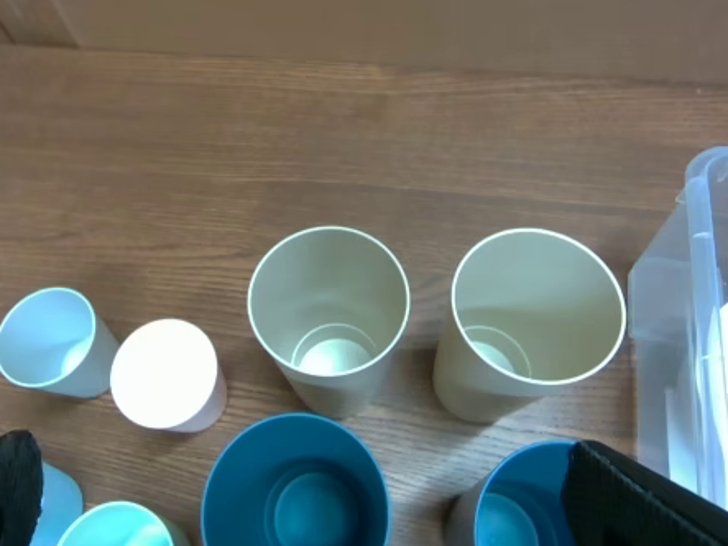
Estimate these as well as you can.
### Distance from camera to the spot at (x=722, y=525): does it exceed 5 inches?
no

### The spot at (x=359, y=280) — depth?
From where the picture was taken, the spot at (x=359, y=280) is about 14.1 inches away.

### Guess how far the spot at (x=112, y=137) is from the lens.
The range from the camera to the spot at (x=112, y=137) is 21.9 inches.

### For the log: distance between the spot at (x=528, y=515) and the spot at (x=96, y=265)?
distance from the spot at (x=528, y=515) to the spot at (x=96, y=265) is roughly 16.7 inches

### Which one is closer to the lens, the spot at (x=268, y=74) or the spot at (x=528, y=515), in this image?
In the depth comparison of the spot at (x=268, y=74) and the spot at (x=528, y=515), the closer one is the spot at (x=528, y=515).

### From the camera, how far is the spot at (x=153, y=285)?
Seen from the camera, the spot at (x=153, y=285) lies at a depth of 18.9 inches.

